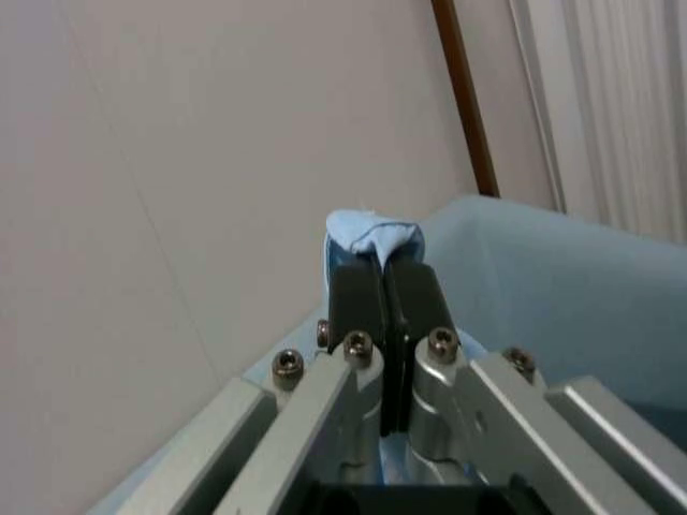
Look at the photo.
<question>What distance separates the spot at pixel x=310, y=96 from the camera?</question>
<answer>67.2 centimetres</answer>
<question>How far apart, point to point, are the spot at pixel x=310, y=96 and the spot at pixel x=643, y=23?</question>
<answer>77.2 centimetres</answer>
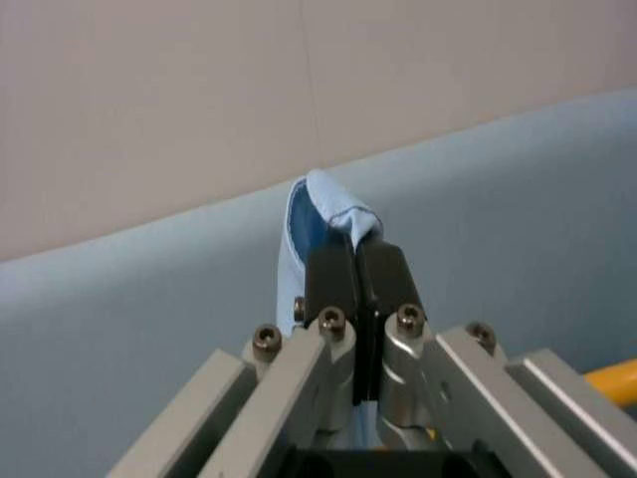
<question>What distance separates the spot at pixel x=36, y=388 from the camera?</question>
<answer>50.7 centimetres</answer>
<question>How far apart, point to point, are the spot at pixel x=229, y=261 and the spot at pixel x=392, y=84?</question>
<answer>34.5 centimetres</answer>
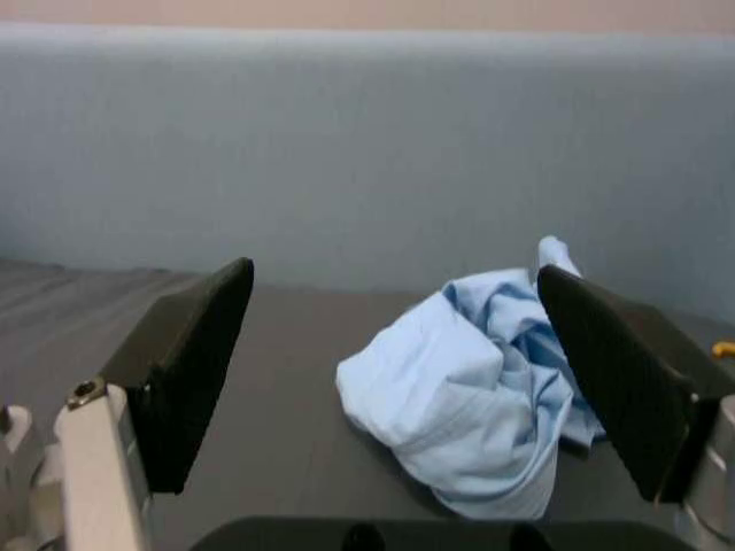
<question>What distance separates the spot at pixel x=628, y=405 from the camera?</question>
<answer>8.9 centimetres</answer>
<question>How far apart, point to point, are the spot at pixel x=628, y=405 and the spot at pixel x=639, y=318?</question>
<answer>1.7 centimetres</answer>
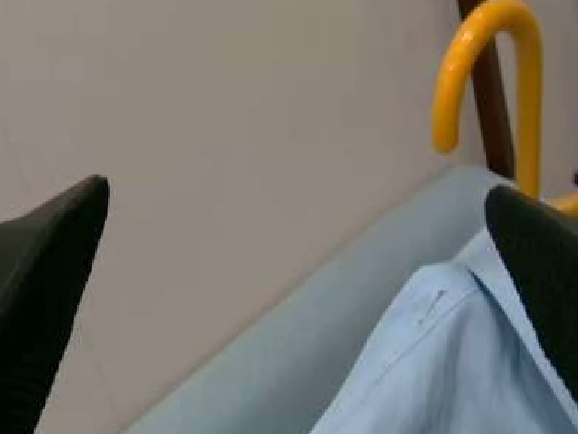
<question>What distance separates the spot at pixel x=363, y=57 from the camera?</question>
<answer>76.4 centimetres</answer>
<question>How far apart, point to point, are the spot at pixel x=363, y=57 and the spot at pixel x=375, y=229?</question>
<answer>20.7 centimetres</answer>
